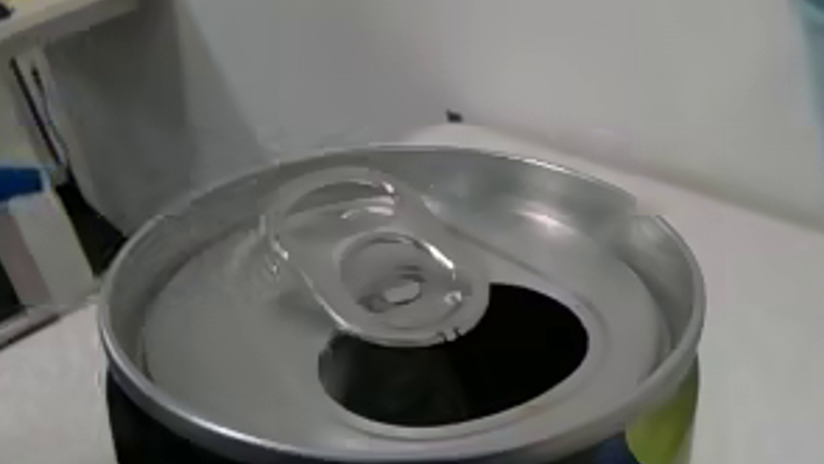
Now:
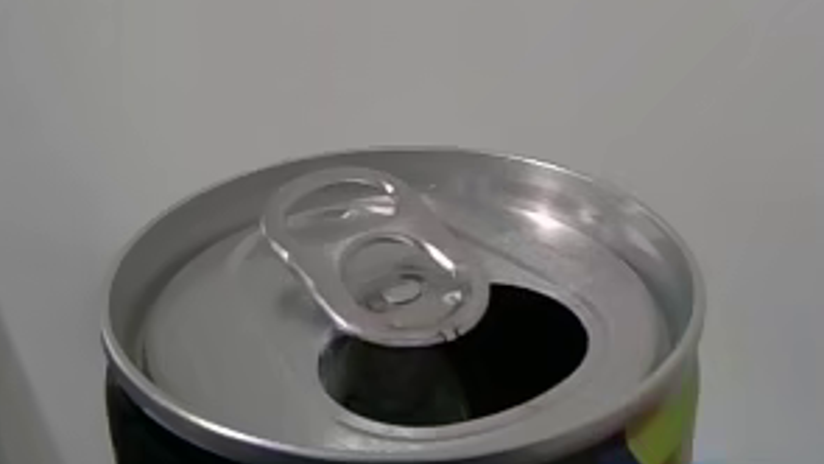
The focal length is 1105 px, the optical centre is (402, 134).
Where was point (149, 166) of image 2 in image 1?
out of view
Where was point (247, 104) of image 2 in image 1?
out of view
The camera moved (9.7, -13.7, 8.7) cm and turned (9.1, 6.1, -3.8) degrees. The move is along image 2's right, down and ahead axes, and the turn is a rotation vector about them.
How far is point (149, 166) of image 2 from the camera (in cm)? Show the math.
In image 1: out of view, so can't triangulate
Depth by eye ≈ 85.3 cm
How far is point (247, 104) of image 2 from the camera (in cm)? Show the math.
In image 1: out of view, so can't triangulate
Depth by eye ≈ 68.1 cm
